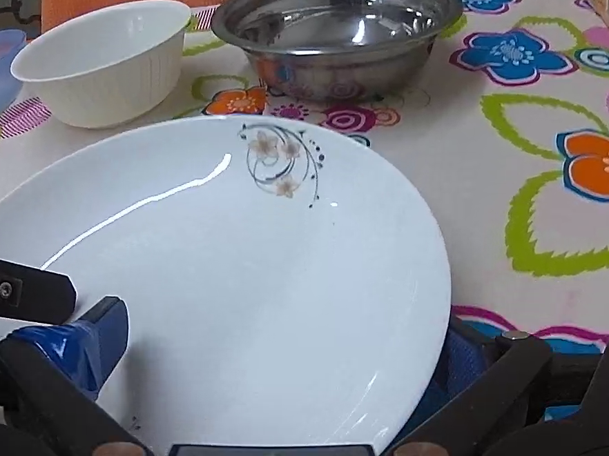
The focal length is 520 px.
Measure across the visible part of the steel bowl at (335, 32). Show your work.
True size ≈ 11.0 cm
Edges: (227, 43), (444, 29)
Size in the image = √((444 − 227)² + (43 − 29)²) = 217 px
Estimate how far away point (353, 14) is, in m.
0.313
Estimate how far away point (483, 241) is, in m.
0.186
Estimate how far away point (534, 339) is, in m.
0.087
